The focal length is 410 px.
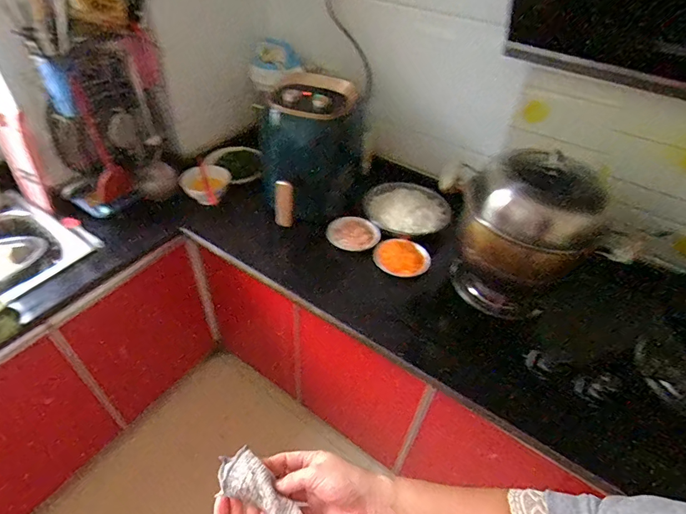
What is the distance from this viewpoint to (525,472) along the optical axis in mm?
1330

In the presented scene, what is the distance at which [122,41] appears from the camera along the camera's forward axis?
90.8 cm

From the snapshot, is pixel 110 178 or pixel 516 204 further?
pixel 110 178

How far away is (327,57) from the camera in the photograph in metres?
1.36

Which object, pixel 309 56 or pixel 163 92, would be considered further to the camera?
pixel 309 56

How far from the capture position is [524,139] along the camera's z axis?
4.082 ft

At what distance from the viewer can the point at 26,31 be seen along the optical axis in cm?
77.1

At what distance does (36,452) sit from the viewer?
3.506 feet

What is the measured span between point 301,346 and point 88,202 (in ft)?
2.73

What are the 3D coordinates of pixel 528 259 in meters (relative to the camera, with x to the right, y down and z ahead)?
(0.365, 0.006, 0.836)

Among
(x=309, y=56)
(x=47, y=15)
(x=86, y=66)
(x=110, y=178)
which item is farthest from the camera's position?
(x=309, y=56)

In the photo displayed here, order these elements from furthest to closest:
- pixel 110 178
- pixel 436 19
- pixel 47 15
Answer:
pixel 436 19 > pixel 110 178 > pixel 47 15

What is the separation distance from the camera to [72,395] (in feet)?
3.56

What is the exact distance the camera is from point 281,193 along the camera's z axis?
3.414ft

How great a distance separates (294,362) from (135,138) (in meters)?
0.92

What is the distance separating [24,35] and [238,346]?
109.3 cm

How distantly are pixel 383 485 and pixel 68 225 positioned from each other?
1.05m

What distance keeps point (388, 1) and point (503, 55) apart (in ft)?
1.40

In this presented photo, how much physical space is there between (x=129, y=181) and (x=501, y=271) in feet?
3.09

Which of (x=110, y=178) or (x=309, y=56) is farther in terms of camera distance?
(x=309, y=56)

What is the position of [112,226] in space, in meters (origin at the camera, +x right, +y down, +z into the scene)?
(-0.614, -0.081, 1.074)

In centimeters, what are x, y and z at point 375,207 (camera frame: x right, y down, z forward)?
(8.9, -14.1, 117.4)

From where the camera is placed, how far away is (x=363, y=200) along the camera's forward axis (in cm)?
117.6
